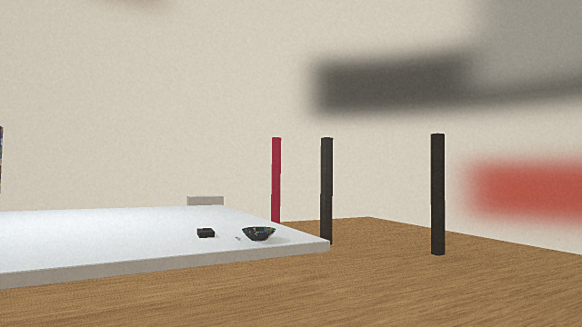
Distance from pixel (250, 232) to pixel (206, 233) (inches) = 5.6
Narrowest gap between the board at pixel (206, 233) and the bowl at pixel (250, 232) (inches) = 3.2
